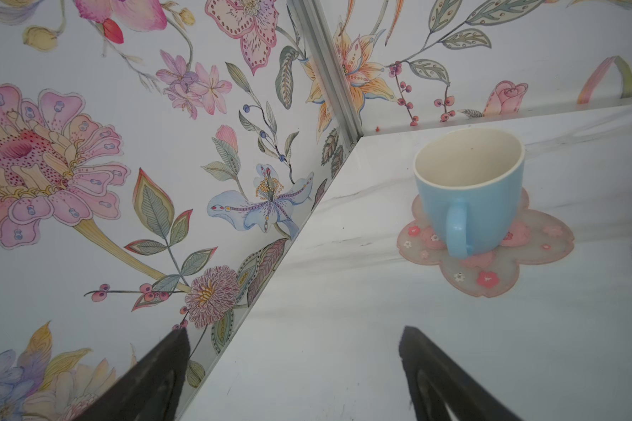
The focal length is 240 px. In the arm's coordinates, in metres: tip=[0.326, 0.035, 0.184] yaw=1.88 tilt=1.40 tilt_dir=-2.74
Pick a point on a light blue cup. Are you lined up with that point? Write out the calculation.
Light blue cup: pixel (468, 167)
Where the gripper would land, going straight down: below the image
Error right in the image: about 0.154 m
Error up in the image: about 0.177 m
Image right, in the arm's axes = (cos(yaw), sin(yaw)) = (cos(1.88), sin(1.88)) = (-0.304, 0.953)
Image up, in the arm's axes = (-sin(yaw), cos(yaw)) = (-0.953, -0.304)
Move = error right * image right + error up * image up = 0.154 * (-0.304, 0.953) + 0.177 * (-0.953, -0.304) = (-0.215, 0.093) m
Target = tip + move = (0.326, 0.035) + (-0.215, 0.093) = (0.111, 0.128) m
Distance to move = sqrt((-0.215)^2 + 0.093^2) = 0.234 m
Lined up (within 0.02 m)? 0.234 >= 0.02, so no
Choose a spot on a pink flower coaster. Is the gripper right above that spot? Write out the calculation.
Pink flower coaster: pixel (539, 238)
Where the gripper would land, going straight down: below the image
Error right in the image: about 0.189 m
Error up in the image: about 0.124 m
Image right, in the arm's axes = (cos(yaw), sin(yaw)) = (cos(1.88), sin(1.88)) = (-0.304, 0.953)
Image up, in the arm's axes = (-sin(yaw), cos(yaw)) = (-0.953, -0.304)
Move = error right * image right + error up * image up = 0.189 * (-0.304, 0.953) + 0.124 * (-0.953, -0.304) = (-0.176, 0.142) m
Target = tip + move = (0.326, 0.035) + (-0.176, 0.142) = (0.150, 0.177) m
Distance to move = sqrt((-0.176)^2 + 0.142^2) = 0.226 m
Lined up (within 0.02 m)? 0.226 >= 0.02, so no
